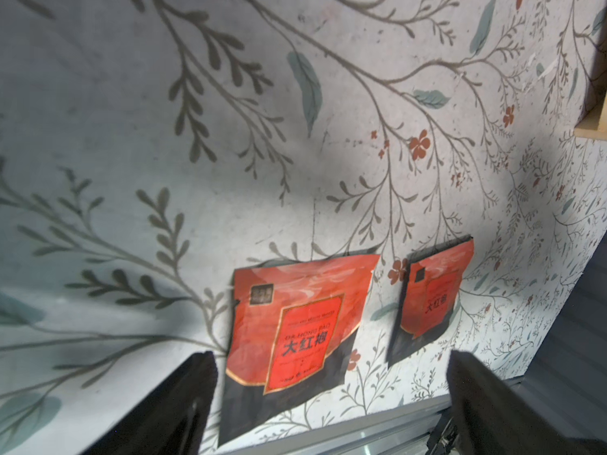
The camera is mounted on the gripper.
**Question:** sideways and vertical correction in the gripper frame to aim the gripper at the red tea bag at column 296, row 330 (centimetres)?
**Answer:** Left: 1.5 centimeters / down: 2.1 centimeters.

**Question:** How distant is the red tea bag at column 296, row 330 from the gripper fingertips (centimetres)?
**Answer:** Around 4.1 centimeters.

